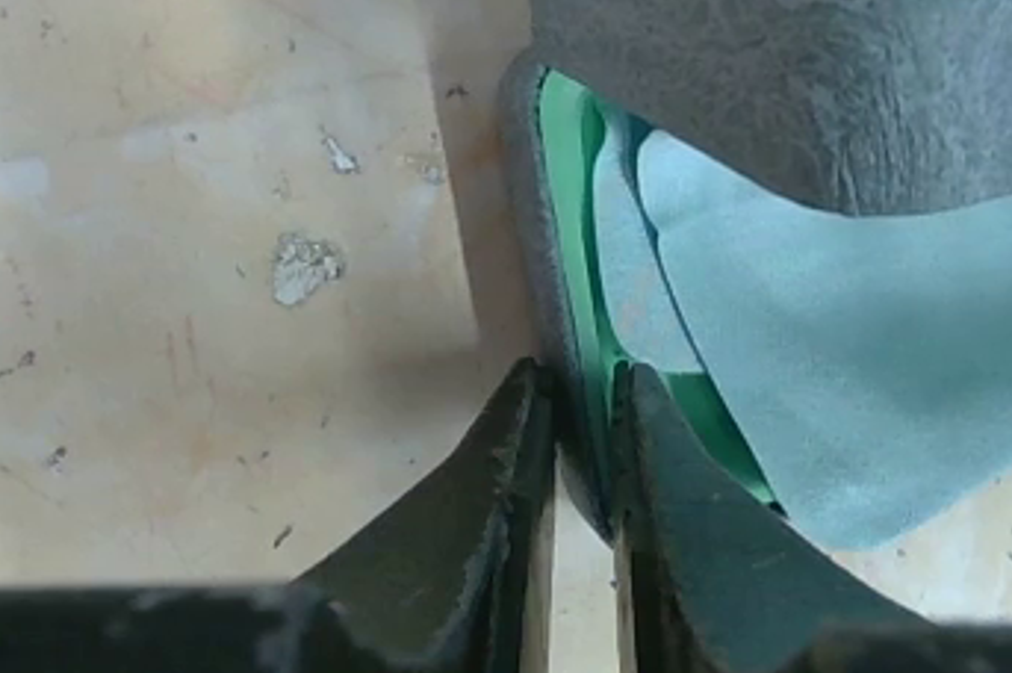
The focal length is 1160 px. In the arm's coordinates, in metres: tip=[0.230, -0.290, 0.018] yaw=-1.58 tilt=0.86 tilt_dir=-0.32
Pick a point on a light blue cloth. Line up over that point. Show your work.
Light blue cloth: pixel (889, 355)
Going straight down, the gripper lands at: (586, 394)
Gap right in the picture: about 0.042 m
Gap up in the picture: about 0.003 m
Picture right, in the arm's axes = (cos(yaw), sin(yaw)) = (cos(-1.58), sin(-1.58)) = (-0.009, -1.000)
Picture up, in the arm's axes = (-sin(yaw), cos(yaw)) = (1.000, -0.009)
Move = gap right * picture right + gap up * picture up = 0.042 * (-0.009, -1.000) + 0.003 * (1.000, -0.009) = (0.003, -0.042) m
New position = tip + move = (0.230, -0.290) + (0.003, -0.042) = (0.233, -0.332) m
Length of the move = sqrt(0.003^2 + (-0.042)^2) = 0.042 m
Lined up before moving (within 0.02 m)? 0.042 >= 0.02, so no
